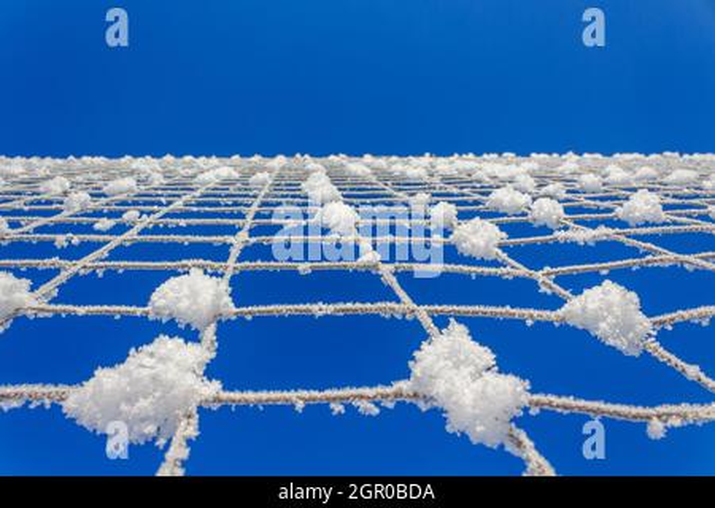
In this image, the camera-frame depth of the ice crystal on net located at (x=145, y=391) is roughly 10.3 inches.
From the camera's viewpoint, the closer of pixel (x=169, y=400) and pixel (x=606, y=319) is pixel (x=169, y=400).
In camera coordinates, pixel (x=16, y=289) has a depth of 13.9 inches.
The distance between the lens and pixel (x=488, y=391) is 10.1 inches.
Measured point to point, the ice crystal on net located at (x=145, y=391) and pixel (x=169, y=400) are 0.3 inches apart.
